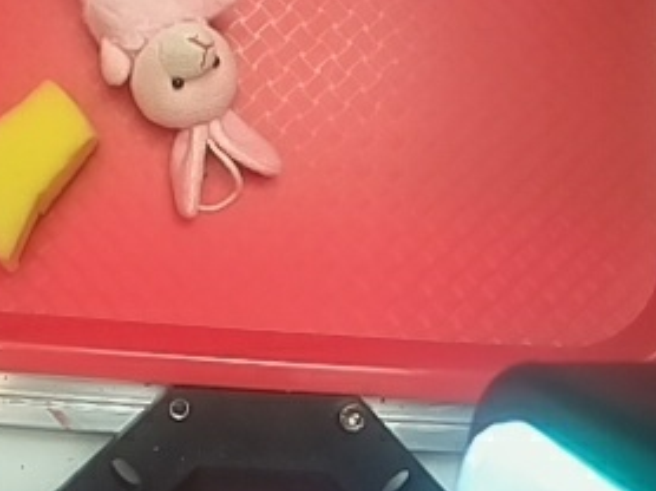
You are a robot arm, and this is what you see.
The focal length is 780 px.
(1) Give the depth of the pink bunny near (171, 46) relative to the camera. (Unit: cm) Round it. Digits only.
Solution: 25
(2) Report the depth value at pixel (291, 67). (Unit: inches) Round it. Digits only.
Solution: 12
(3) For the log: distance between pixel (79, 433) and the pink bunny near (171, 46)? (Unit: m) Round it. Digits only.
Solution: 0.14
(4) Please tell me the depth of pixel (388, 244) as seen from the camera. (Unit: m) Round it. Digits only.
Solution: 0.30
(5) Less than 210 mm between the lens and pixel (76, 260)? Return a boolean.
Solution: False
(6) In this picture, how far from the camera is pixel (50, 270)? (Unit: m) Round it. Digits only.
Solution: 0.28
